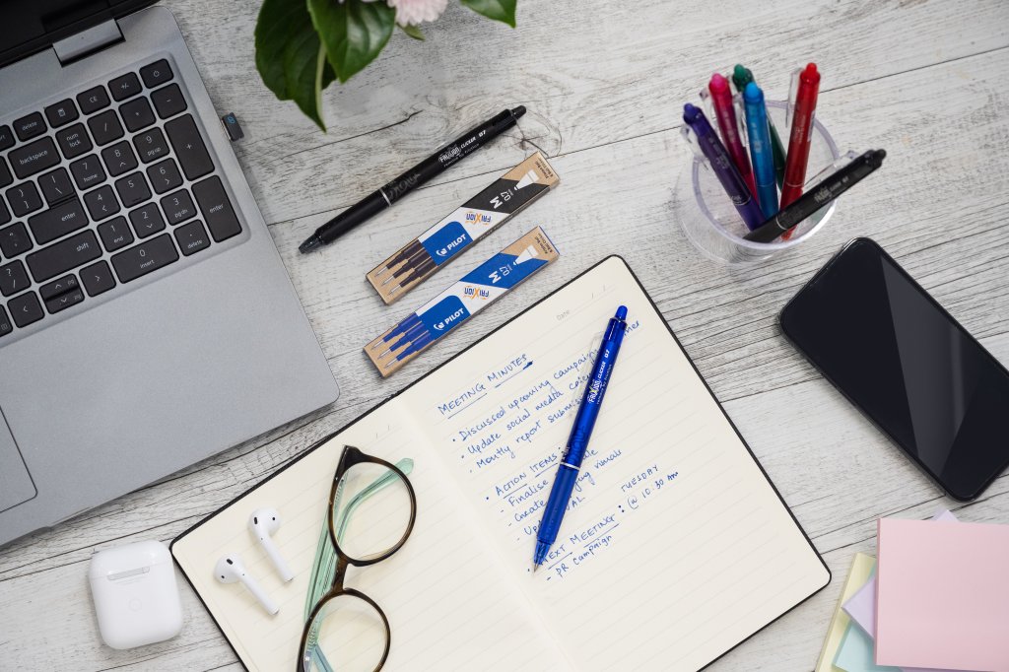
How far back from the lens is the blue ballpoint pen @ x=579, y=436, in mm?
approximately 577 mm
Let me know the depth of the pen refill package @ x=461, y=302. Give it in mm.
approximately 594 mm
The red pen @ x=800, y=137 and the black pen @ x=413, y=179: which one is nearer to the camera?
the red pen
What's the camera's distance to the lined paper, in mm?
approximately 583 mm
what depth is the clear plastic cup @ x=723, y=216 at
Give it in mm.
approximately 590 mm
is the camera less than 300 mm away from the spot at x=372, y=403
no
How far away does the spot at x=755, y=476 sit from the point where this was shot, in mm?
approximately 586 mm
